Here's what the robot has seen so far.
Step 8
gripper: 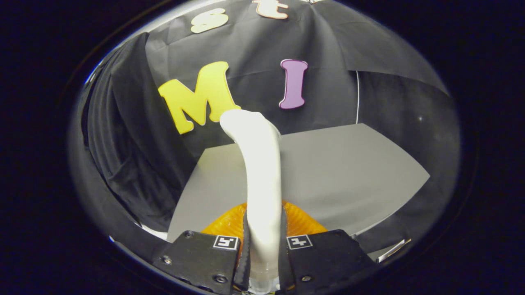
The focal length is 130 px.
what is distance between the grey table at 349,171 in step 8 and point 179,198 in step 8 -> 12.0 inches.
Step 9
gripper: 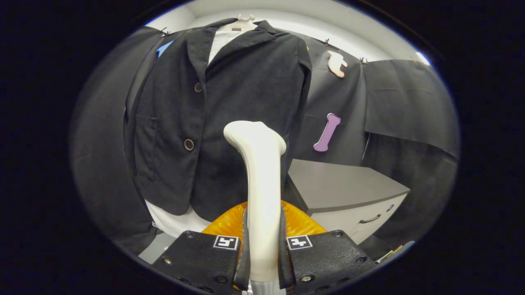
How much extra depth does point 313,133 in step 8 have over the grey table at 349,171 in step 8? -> 5.9 inches.
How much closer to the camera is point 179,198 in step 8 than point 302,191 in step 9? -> 2.7 inches.
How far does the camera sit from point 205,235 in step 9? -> 2.4 inches.
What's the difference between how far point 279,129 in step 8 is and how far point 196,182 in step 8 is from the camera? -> 18.8 inches.
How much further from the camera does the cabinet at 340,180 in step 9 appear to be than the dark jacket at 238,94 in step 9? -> 4.6 inches.
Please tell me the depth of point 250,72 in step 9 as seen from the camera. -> 8.5 inches.
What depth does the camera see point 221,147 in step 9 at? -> 8.9 inches.
